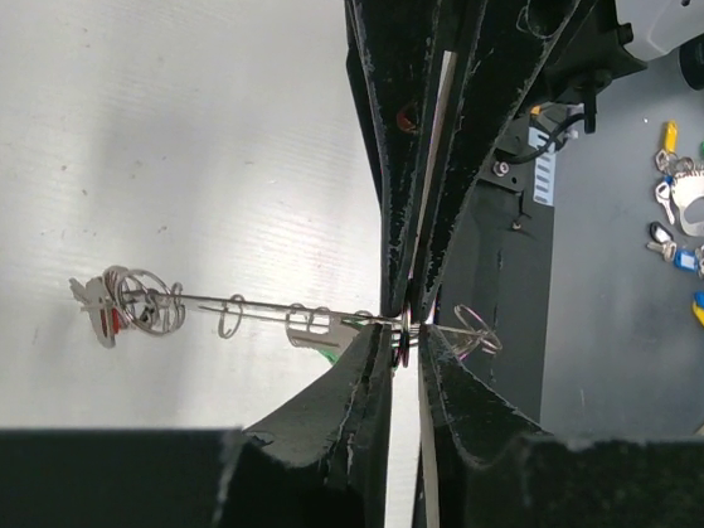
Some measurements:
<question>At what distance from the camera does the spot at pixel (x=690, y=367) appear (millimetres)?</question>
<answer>~624 millimetres.</answer>
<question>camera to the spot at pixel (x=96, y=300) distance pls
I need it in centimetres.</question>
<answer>~33.3 centimetres.</answer>
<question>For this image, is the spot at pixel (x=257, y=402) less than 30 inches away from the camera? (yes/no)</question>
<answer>Yes.</answer>
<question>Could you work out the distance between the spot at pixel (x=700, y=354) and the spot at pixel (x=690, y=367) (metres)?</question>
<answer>~0.028 metres.</answer>
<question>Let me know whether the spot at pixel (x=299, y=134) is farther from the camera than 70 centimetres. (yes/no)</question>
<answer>No.</answer>
